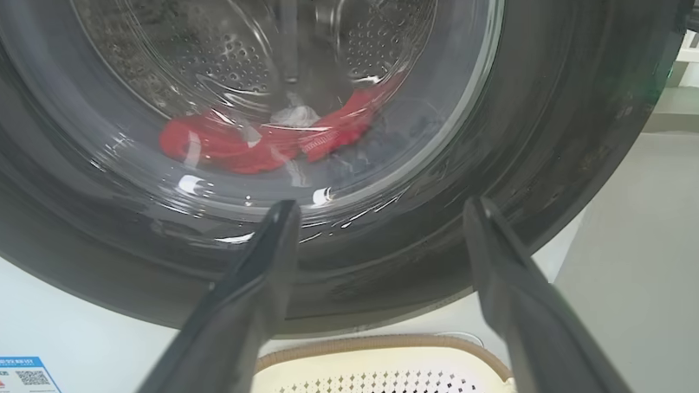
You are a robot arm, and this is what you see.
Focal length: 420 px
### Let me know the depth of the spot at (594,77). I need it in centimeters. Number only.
25.3

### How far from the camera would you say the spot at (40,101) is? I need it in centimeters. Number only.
30.1

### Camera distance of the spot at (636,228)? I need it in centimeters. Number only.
89.6

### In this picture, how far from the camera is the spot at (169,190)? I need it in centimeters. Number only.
35.7

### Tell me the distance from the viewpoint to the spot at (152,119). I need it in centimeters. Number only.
37.2

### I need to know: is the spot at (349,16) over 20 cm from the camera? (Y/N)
Y

